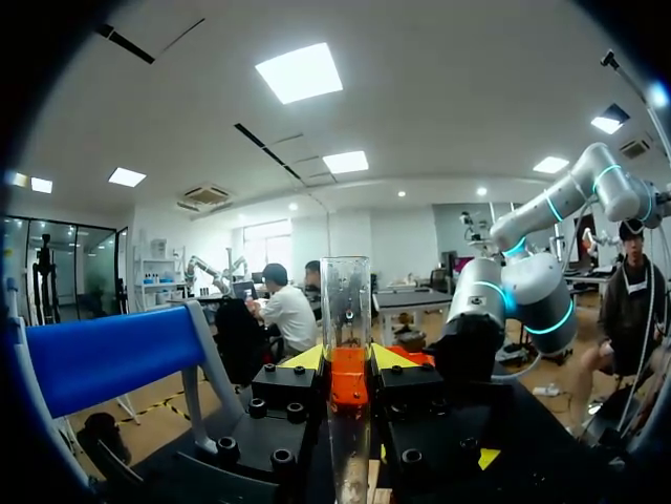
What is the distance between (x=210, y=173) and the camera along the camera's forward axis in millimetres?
2722

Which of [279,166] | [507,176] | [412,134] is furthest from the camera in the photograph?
[507,176]

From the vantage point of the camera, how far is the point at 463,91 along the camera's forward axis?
4.767 ft

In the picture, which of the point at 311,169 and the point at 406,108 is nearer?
the point at 406,108

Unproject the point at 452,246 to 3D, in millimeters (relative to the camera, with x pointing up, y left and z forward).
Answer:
(412, -2574, 4999)

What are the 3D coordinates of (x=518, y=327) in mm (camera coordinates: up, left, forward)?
(-986, -2648, 2582)

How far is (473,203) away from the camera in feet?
16.152

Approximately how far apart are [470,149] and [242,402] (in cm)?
357.4

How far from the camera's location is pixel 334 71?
1286 millimetres

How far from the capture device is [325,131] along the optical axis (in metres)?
2.265

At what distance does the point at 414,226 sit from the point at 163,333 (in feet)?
17.691

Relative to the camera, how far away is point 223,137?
1973 millimetres

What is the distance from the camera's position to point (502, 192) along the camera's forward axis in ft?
13.065

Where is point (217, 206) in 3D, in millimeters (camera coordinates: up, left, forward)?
(1237, 2812, 4155)

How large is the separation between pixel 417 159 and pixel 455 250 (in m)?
2.819

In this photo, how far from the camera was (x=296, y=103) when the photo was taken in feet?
5.570

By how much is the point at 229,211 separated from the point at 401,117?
13.050 feet

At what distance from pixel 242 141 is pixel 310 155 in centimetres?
98.3

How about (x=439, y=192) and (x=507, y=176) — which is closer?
(x=507, y=176)

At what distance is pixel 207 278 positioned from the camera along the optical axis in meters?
3.233

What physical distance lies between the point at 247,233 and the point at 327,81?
503.1 cm

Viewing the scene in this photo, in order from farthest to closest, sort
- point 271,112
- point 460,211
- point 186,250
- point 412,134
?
1. point 460,211
2. point 186,250
3. point 412,134
4. point 271,112

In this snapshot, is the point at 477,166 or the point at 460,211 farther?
the point at 460,211
